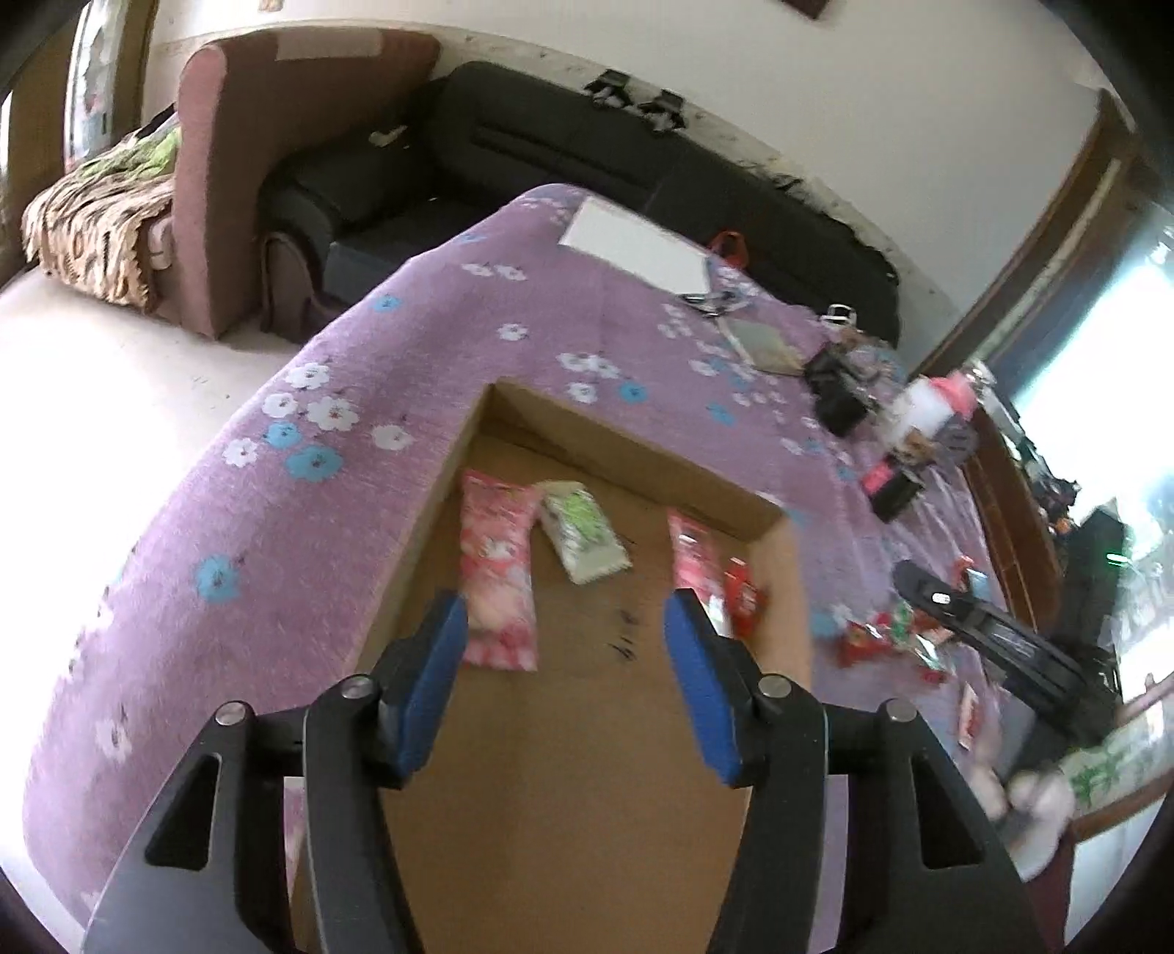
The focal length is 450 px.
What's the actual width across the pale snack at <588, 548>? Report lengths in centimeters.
approximately 3.0 cm
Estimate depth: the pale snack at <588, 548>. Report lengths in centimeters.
approximately 21.8 cm
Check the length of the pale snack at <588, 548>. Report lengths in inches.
approximately 2.2 in
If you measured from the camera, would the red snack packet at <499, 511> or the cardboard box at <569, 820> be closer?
the cardboard box
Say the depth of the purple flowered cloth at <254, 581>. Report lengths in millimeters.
approximately 156 mm
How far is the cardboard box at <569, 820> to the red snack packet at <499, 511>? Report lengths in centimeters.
approximately 14.5 cm
